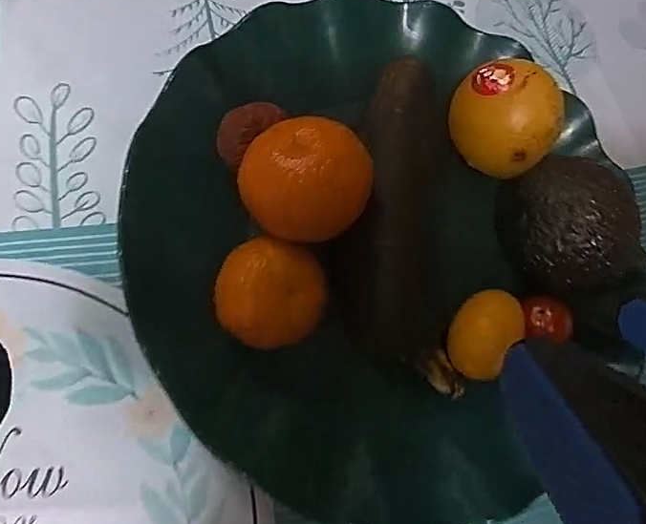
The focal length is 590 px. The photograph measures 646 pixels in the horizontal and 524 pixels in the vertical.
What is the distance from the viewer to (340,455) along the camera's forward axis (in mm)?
207

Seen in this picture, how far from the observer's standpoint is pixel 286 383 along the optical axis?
21.5 cm

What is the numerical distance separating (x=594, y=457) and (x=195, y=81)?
0.204 meters

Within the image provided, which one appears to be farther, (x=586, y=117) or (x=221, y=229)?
(x=586, y=117)

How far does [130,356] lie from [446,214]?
5.77 inches

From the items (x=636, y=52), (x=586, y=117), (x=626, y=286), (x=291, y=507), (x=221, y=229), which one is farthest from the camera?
(x=636, y=52)

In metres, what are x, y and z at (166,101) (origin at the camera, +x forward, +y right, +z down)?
(0.220, -0.062, -0.063)

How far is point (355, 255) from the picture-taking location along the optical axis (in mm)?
211

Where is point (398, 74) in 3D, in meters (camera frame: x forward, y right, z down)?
(0.243, 0.034, -0.080)

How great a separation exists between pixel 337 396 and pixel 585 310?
121mm

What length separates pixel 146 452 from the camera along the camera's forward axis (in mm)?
202

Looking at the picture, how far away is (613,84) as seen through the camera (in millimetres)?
332

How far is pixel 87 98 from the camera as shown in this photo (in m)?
0.238

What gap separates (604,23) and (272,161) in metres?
0.298

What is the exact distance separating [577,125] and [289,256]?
17.5cm

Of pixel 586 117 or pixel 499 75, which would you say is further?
pixel 586 117

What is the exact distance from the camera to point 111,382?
0.206 m

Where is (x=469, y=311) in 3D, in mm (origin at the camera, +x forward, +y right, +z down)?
(223, 57, 20)

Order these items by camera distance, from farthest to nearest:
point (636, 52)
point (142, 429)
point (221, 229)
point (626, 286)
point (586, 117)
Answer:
point (636, 52), point (586, 117), point (626, 286), point (221, 229), point (142, 429)

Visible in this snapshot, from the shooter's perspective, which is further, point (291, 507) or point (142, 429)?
point (142, 429)

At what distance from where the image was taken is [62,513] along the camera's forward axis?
18.5cm

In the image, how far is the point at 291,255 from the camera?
20.0 cm

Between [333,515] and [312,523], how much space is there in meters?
0.025
